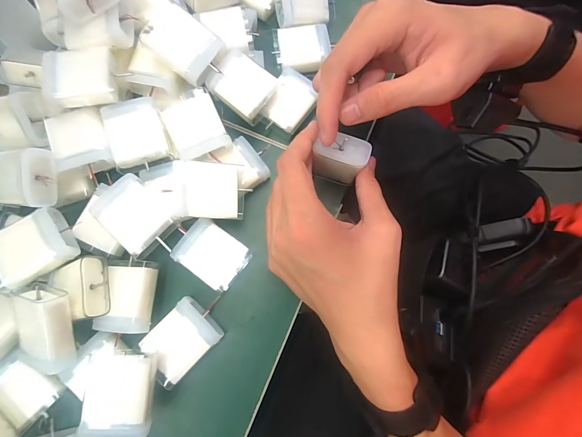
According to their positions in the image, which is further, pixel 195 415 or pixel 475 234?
pixel 475 234

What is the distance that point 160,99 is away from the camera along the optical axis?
0.854 feet

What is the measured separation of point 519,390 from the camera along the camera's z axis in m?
0.271

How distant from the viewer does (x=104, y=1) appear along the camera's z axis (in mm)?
220

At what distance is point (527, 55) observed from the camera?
0.226m

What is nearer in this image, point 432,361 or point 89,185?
point 89,185

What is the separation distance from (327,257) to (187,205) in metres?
0.111

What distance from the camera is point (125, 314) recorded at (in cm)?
21.6

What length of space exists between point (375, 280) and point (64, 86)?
0.838ft

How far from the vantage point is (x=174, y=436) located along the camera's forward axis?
0.743ft

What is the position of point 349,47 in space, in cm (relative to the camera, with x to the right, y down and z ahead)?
(3.4, -10.1, 18.1)

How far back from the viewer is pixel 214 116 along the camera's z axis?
23.9 cm

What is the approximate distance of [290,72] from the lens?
0.891ft

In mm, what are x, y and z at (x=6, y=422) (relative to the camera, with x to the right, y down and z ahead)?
(-184, 132, 199)

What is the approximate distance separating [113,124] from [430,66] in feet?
0.741

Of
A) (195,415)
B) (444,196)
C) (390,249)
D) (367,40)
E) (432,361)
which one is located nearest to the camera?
(367,40)

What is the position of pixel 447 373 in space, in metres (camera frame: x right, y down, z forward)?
(0.163, 0.161, 0.318)

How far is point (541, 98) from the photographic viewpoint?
0.934ft

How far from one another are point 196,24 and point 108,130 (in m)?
0.106

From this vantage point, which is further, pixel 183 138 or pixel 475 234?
pixel 475 234

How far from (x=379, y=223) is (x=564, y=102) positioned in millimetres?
234

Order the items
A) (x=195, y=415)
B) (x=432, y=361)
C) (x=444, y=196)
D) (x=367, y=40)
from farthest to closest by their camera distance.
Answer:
(x=444, y=196) > (x=432, y=361) > (x=195, y=415) > (x=367, y=40)

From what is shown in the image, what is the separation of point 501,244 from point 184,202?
1.139ft
